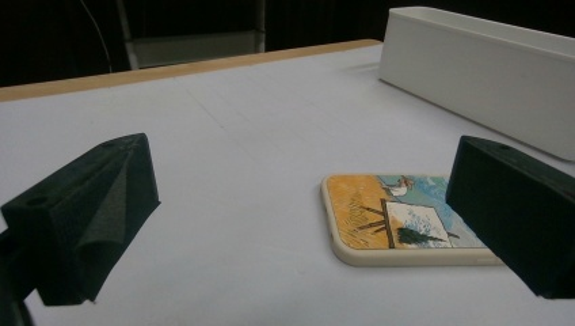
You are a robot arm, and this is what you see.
Estimate depth: the case near x=399, y=222. Use a full sentence.
In this image, the depth of the case near x=399, y=222 is roughly 8.0 inches.
How far away from the viewer does the point at x=167, y=237 sit? Use a full sentence.
The photo places the point at x=167, y=237 at a depth of 7.6 inches.
Does the point at x=107, y=182 sit beyond the 2 inches mark from the camera?
yes
